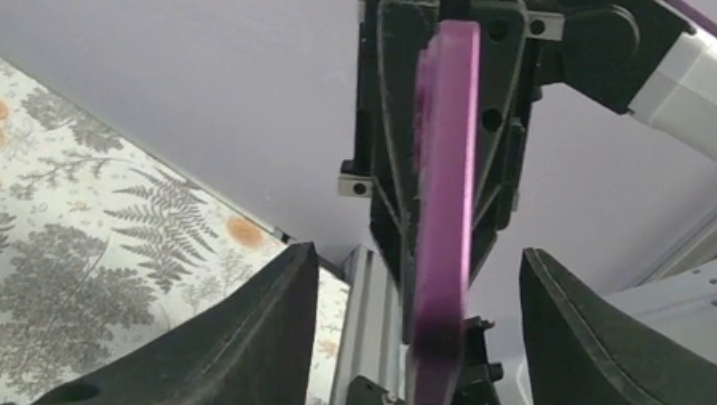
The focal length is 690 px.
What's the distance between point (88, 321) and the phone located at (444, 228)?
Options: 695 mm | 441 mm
441 mm
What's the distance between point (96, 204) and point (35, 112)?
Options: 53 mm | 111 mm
111 mm
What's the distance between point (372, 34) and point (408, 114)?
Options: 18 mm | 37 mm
37 mm
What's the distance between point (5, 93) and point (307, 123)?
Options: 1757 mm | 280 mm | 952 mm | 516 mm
280 mm
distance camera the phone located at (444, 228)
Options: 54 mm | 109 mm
109 mm
